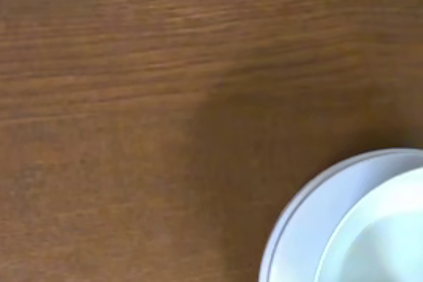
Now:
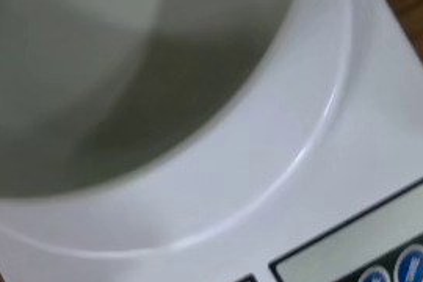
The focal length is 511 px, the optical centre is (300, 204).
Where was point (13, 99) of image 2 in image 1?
out of view
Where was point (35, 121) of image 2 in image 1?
out of view
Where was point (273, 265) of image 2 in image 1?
out of view
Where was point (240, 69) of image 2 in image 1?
out of view
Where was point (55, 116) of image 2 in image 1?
out of view
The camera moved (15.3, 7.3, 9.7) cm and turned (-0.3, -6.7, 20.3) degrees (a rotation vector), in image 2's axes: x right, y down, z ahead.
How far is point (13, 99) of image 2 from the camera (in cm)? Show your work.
Match in image 1: out of view, so can't triangulate
Estimated depth ≈ 14.4 cm
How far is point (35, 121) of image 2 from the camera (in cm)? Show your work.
Match in image 1: out of view, so can't triangulate
Estimated depth ≈ 14.4 cm
